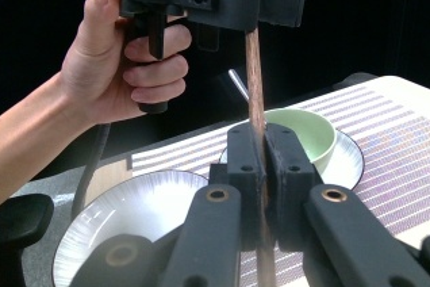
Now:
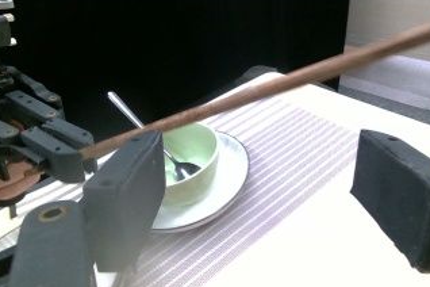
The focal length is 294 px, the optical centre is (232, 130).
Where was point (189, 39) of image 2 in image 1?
[295, 37]
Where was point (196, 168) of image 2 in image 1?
hidden
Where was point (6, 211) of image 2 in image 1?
[124, 164]
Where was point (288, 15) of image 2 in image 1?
[410, 20]
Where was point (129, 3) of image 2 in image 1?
out of view
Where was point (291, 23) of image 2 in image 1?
[412, 30]
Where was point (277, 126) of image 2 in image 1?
[396, 133]
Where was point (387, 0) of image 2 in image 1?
out of view
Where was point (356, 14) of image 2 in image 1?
out of view
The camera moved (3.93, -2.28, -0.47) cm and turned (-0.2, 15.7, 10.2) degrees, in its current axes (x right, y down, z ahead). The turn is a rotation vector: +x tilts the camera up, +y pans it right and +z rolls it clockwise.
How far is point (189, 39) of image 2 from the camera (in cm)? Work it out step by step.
Match in image 1: (295, 37)
Lens distortion: small
Corrected for the turn = (295, 37) rotated by (0.2, -15.7, -10.2) degrees = (197, 35)
Shift in x = 197 - 189 = 8 px, too small to triangulate
Depth ~ 146.9 cm
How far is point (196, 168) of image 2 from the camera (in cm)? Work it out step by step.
Match in image 1: hidden, so can't triangulate
Depth ~ 38.5 cm
